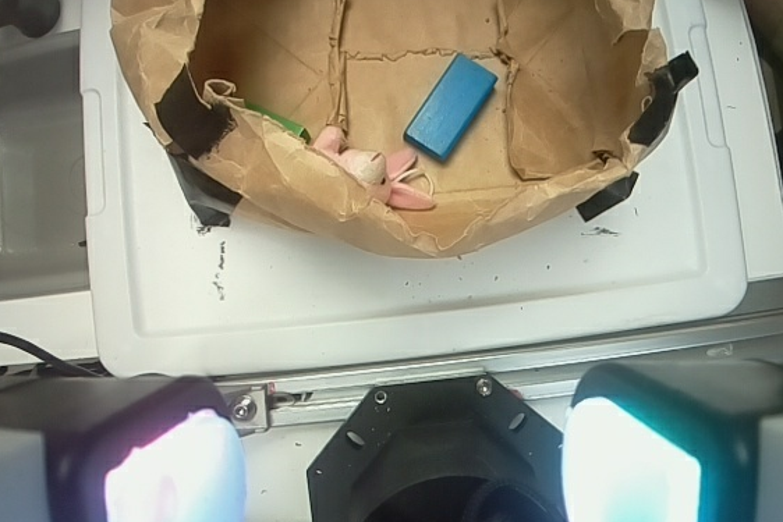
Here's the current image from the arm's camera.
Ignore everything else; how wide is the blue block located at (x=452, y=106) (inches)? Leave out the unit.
1.2
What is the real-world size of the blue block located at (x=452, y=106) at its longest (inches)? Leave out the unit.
2.5
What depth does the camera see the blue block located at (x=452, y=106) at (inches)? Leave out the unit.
10.8
